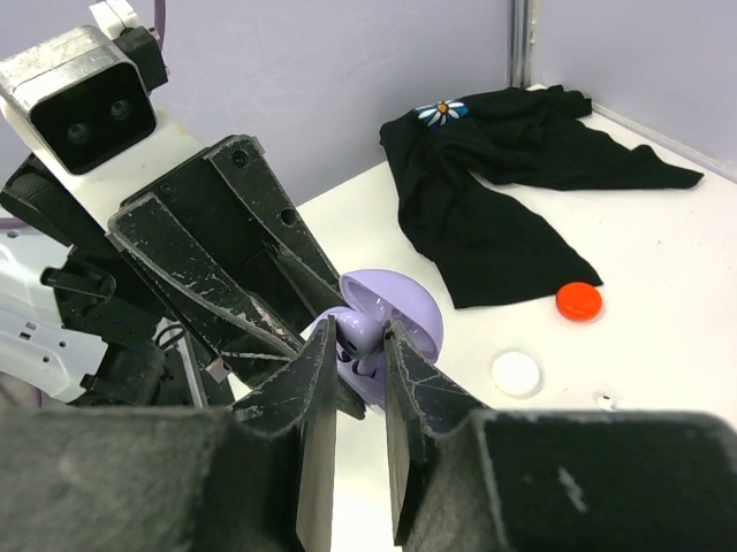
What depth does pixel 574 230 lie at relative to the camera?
59.7 centimetres

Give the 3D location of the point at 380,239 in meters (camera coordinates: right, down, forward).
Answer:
(0.018, -0.056, 0.663)

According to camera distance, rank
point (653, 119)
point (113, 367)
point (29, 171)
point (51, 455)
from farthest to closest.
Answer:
1. point (653, 119)
2. point (113, 367)
3. point (29, 171)
4. point (51, 455)

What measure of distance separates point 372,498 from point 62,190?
1.244ft

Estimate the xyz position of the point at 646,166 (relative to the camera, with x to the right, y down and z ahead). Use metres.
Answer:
(0.387, -0.155, 0.619)

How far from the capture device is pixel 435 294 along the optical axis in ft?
1.905

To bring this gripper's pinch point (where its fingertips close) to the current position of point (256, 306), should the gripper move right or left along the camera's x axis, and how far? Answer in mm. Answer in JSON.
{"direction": "left", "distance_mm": 43}

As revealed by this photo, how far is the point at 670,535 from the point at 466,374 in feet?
1.613

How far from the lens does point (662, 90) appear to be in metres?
0.621

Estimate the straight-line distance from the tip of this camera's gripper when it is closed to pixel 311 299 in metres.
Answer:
0.065

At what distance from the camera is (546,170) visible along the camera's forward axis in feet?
2.153

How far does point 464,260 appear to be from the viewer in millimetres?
579

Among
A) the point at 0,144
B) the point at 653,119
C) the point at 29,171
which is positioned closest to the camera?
the point at 29,171

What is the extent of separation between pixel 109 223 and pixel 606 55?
752mm

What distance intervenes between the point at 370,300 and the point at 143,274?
0.353ft

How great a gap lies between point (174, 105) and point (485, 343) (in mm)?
523

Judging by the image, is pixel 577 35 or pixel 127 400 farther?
pixel 577 35

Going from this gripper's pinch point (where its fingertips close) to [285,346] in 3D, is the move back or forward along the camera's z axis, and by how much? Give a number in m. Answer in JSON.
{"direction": "forward", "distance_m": 0.024}

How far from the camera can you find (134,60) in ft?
0.563

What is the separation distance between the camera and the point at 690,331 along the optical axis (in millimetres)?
478

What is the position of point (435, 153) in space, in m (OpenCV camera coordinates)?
(0.099, -0.182, 0.658)

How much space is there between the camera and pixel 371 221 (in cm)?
69.2

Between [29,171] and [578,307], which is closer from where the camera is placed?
[29,171]

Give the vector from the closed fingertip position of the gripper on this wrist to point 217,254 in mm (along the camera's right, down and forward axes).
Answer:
(-67, -27, 55)

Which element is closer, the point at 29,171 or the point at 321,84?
the point at 29,171

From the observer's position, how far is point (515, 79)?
84.7cm

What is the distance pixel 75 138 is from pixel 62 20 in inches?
18.67
